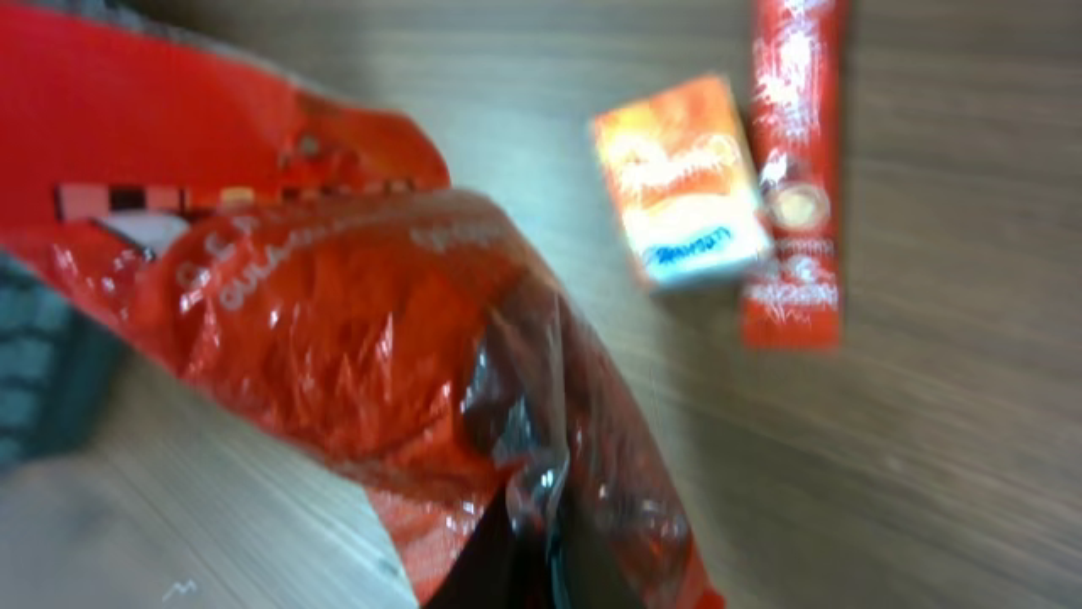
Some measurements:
### the packet at pixel <670, 144>, width
1. 5.1 cm
2. 9.3 cm
3. 17.1 cm
1

### real length of the packet at pixel <670, 144>?
1. 14.9 cm
2. 30.3 cm
3. 7.3 cm
3

